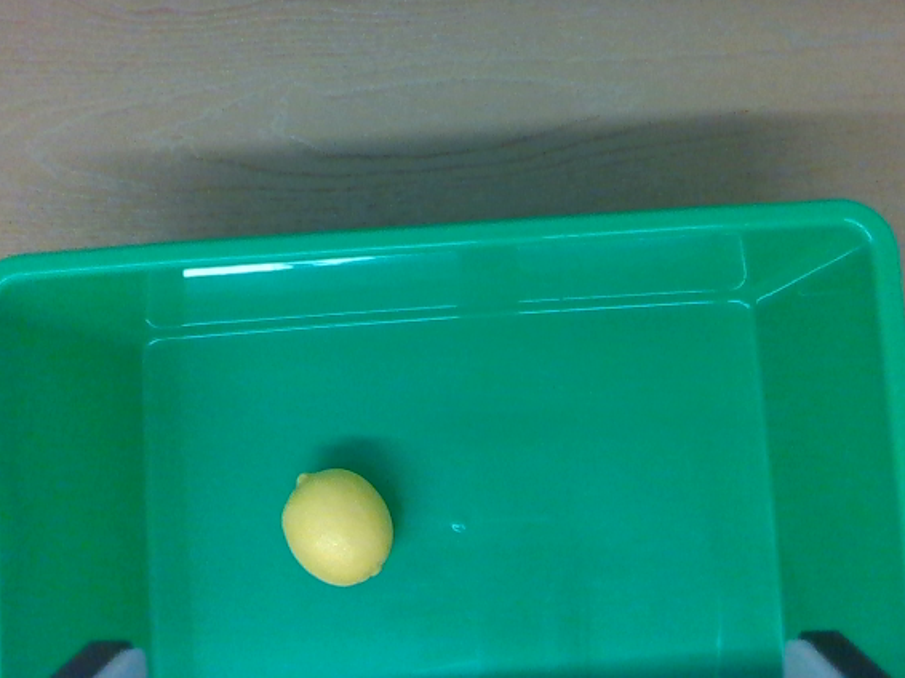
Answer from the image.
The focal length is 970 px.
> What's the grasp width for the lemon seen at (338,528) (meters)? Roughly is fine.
about 0.06 meters
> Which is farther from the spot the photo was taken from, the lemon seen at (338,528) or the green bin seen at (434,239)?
the lemon
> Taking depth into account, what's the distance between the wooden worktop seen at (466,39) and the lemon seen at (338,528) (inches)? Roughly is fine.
about 11 inches
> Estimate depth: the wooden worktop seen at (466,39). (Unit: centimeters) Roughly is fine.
about 56 centimeters
